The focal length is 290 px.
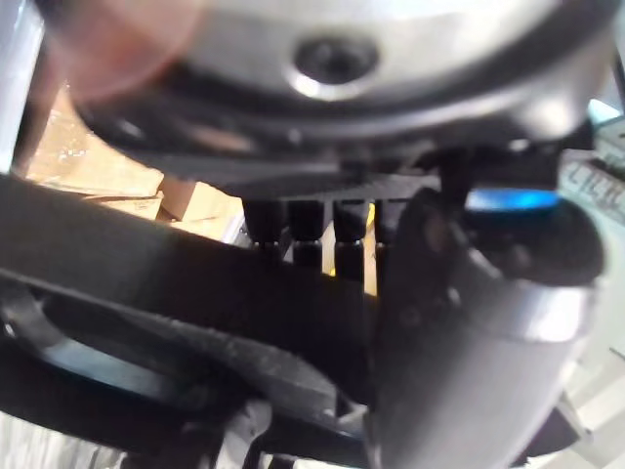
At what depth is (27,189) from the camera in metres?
0.093

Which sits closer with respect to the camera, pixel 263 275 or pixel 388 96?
pixel 388 96

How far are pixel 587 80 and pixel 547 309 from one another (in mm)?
33

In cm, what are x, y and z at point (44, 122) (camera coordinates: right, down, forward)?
(-24.7, -11.2, 25.1)

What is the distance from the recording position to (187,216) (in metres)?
0.504

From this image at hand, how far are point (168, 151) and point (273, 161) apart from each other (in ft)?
0.065

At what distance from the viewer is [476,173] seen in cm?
4.6

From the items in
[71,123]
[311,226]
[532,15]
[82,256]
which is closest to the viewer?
[532,15]

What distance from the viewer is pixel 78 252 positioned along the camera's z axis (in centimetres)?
8.6

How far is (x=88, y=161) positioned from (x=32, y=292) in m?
0.230

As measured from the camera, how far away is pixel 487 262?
0.041 meters

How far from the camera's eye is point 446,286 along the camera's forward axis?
4.7cm

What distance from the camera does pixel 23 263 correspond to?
8.1cm

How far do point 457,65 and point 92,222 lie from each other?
10.8cm

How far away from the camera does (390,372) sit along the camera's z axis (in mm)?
61

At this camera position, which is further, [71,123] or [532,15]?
[71,123]

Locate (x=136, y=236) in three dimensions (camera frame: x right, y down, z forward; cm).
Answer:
(-6.1, -0.4, 9.4)

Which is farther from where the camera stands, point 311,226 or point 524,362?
point 311,226

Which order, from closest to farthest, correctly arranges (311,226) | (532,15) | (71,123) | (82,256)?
1. (532,15)
2. (82,256)
3. (311,226)
4. (71,123)

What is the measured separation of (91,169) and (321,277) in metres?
0.324

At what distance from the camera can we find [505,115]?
0.043 m

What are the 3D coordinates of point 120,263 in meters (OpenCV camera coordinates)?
(-0.062, 0.004, 0.088)

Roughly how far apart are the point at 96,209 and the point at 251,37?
0.286 ft
